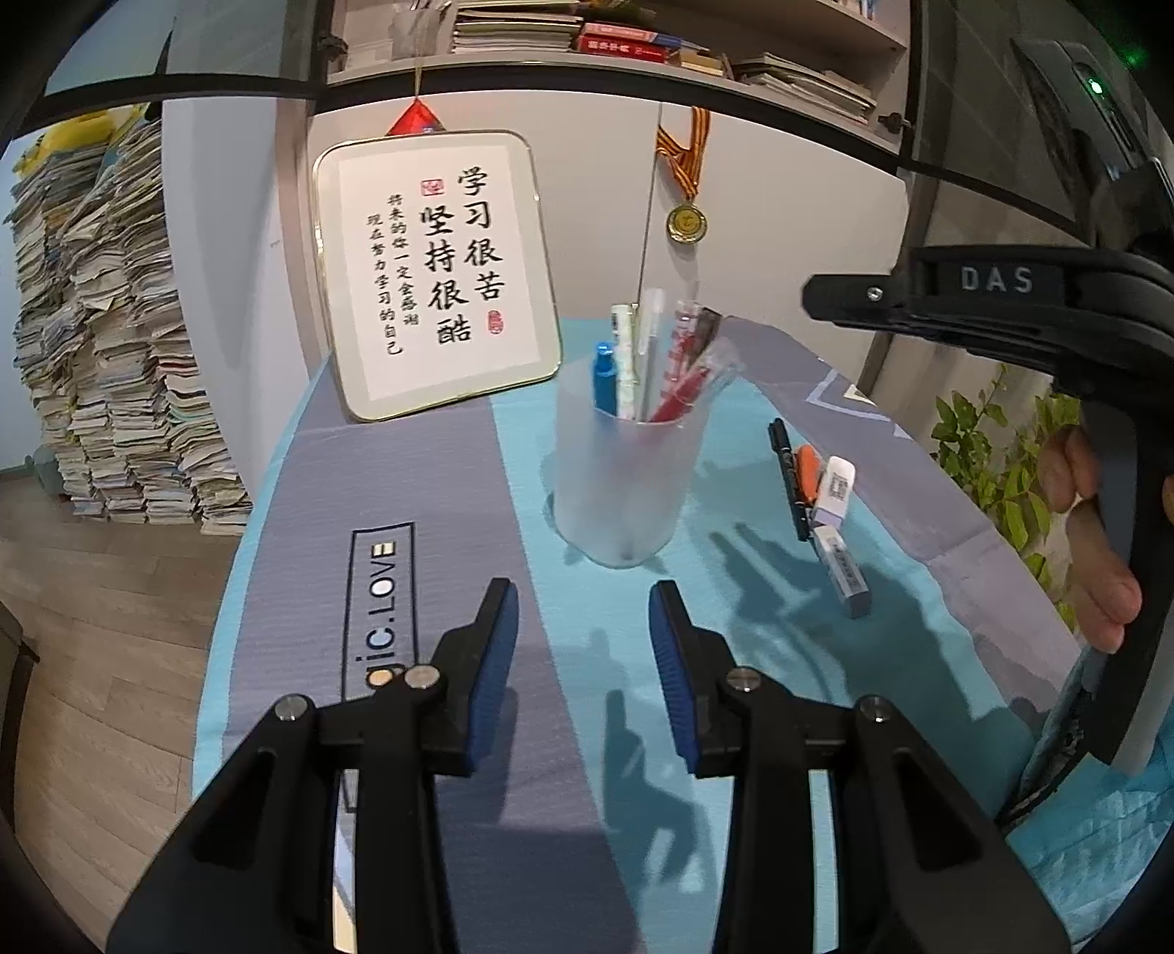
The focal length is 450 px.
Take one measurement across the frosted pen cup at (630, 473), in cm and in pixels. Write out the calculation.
True size ≈ 6.9 cm
Edges: (555, 448), (686, 492)
Apparent size = √((686 - 555)² + (492 - 448)²) = 138 px
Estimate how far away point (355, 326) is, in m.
0.298
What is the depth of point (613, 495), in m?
0.209
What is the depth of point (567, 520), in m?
0.242
